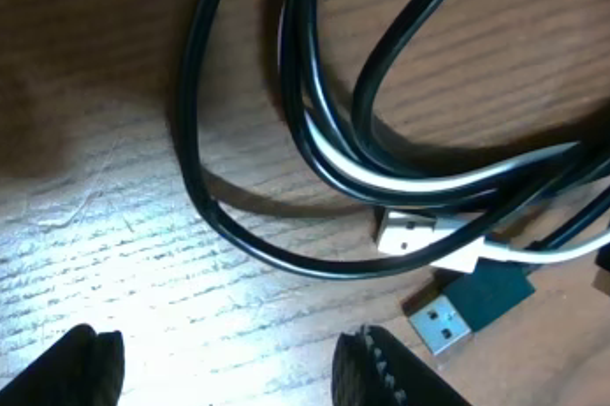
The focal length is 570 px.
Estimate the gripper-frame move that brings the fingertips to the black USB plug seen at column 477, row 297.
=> 7.2 cm right / 3.6 cm down / 5.8 cm forward
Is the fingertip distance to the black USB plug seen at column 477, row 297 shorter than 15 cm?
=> yes
